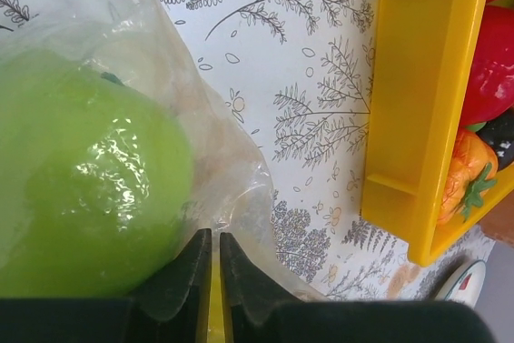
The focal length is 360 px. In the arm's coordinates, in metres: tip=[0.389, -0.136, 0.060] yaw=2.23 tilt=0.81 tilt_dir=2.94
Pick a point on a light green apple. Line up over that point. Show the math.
Light green apple: at (64, 169)
Going straight down, the gripper lands at: (163, 205)
Offset right in the picture ≈ -0.060 m
Offset up in the picture ≈ 0.048 m
Picture right, in the arm's axes = (cos(yaw), sin(yaw)) = (cos(2.23), sin(2.23)) = (-0.612, 0.790)
Picture up, in the arm's axes = (-sin(yaw), cos(yaw)) = (-0.790, -0.612)
Move = offset right × picture right + offset up × picture up = -0.060 × (-0.612, 0.790) + 0.048 × (-0.790, -0.612) = (-0.001, -0.077) m
New position = tip + move = (0.389, -0.136) + (-0.001, -0.077) = (0.388, -0.213) m
Distance to move = √((-0.001)² + (-0.077)²) = 0.077 m
Lined up to begin with (within 0.02 m)? 0.077 ≥ 0.02, so no
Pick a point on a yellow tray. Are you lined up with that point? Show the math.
Yellow tray: at (429, 12)
Going straight down, the gripper lands at: (163, 205)
Offset right in the picture ≈ 0.148 m
Offset up in the picture ≈ 0.094 m
Picture right, in the arm's axes = (cos(yaw), sin(yaw)) = (cos(2.23), sin(2.23)) = (-0.612, 0.790)
Picture up, in the arm's axes = (-sin(yaw), cos(yaw)) = (-0.790, -0.612)
Move = offset right × picture right + offset up × picture up = 0.148 × (-0.612, 0.790) + 0.094 × (-0.790, -0.612) = (-0.165, 0.059) m
New position = tip + move = (0.389, -0.136) + (-0.165, 0.059) = (0.224, -0.077) m
Distance to move = √((-0.165)² + 0.059²) = 0.175 m
Lined up (within 0.02 m)? 0.175 ≥ 0.02, so no
